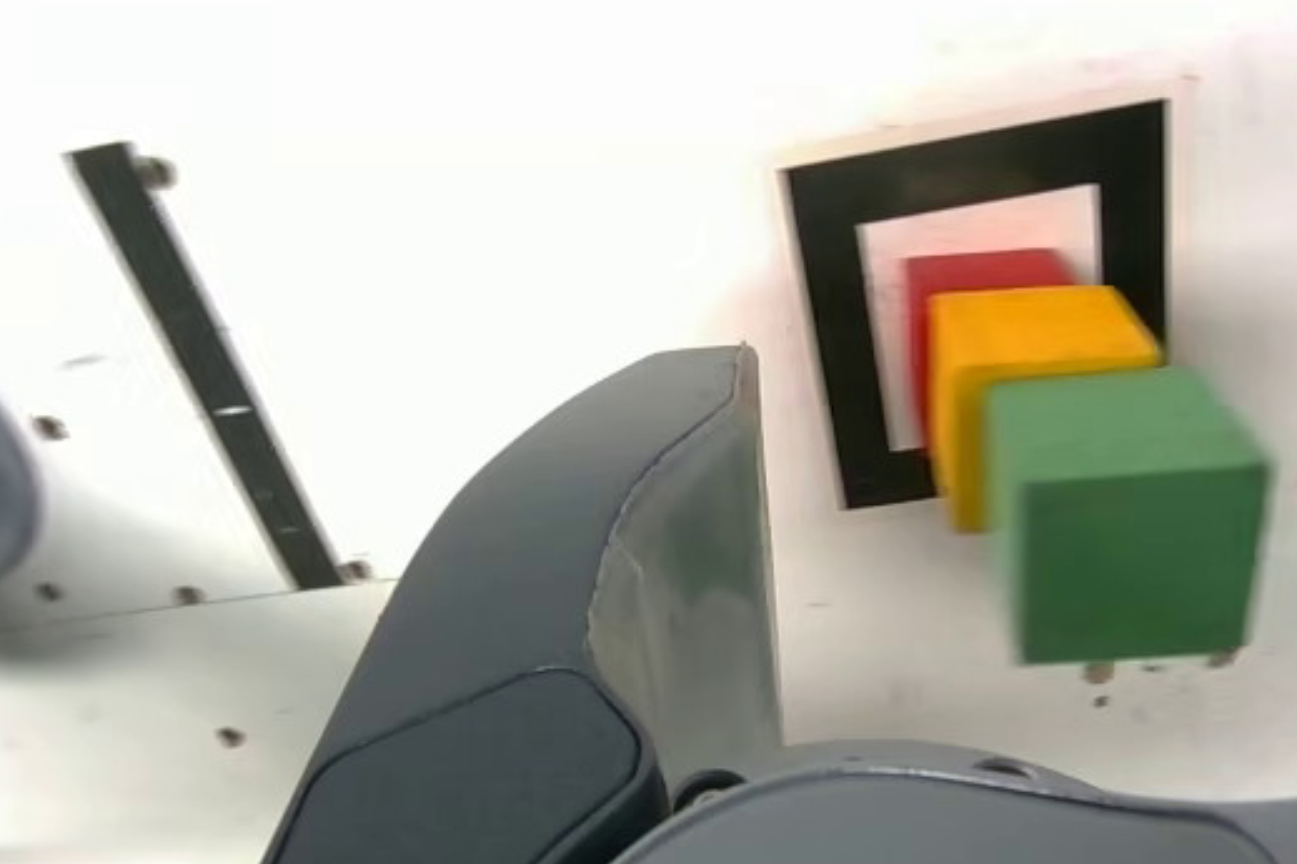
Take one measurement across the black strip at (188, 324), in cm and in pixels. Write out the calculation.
Real span ≈ 14.9 cm
Edges: (96, 149), (327, 587)
Apparent span = √((327 - 96)² + (587 - 149)²) = 495 px
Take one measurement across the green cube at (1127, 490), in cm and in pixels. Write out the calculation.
Real span ≈ 5.2 cm
Edges: (1120, 374), (1139, 656)
Apparent span = √((1139 - 1120)² + (656 - 374)²) = 283 px
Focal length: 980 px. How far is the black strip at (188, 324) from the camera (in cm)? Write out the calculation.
Depth = focal length × real span / apparent span = 980 × 14.9 / 495 = 29.5 cm
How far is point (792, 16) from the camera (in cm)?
23.7
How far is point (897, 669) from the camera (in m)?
0.334
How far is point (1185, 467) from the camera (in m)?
0.159
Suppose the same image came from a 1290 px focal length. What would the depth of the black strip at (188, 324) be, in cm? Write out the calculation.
Depth = focal length × real span / apparent span = 1290 × 14.9 / 495 = 38.8 cm
